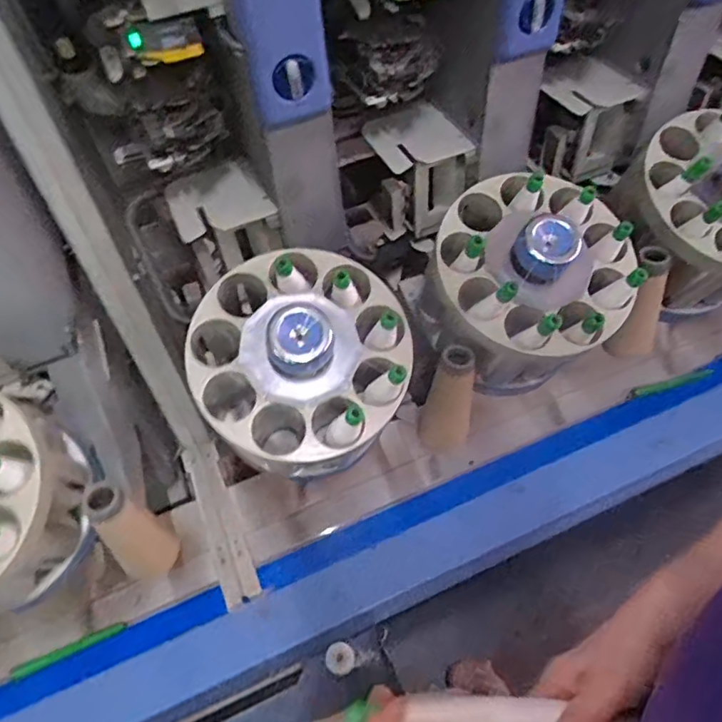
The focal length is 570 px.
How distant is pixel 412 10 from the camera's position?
761mm

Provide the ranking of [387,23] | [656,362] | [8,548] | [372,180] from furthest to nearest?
[656,362] → [372,180] → [387,23] → [8,548]

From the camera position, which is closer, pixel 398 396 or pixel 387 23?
pixel 398 396

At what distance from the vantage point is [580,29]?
107.4 centimetres

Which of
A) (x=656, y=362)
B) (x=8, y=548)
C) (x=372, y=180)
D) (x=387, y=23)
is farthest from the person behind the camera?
(x=656, y=362)

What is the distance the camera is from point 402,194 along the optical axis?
0.96 m

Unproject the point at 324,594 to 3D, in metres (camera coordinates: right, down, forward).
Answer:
(-0.068, 0.439, 1.075)

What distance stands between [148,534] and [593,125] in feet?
3.26

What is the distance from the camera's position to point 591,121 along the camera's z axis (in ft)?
3.35

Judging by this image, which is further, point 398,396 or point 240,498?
point 240,498

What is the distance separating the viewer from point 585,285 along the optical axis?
69.3cm

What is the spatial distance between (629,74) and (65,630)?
1.55m

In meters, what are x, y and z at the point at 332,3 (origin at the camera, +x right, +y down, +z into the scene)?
(-0.037, -0.474, 0.759)

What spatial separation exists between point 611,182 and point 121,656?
4.344 ft

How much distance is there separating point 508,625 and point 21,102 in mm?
1355

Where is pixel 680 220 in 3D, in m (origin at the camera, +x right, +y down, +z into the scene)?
(0.431, -0.189, 0.772)

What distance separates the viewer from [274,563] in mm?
1187

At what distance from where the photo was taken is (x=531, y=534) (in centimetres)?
114.6

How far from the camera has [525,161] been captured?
3.688ft

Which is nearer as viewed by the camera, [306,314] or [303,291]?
[306,314]

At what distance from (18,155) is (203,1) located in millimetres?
370

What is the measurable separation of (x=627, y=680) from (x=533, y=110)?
88.2 cm

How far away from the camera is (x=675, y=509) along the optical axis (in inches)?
47.42
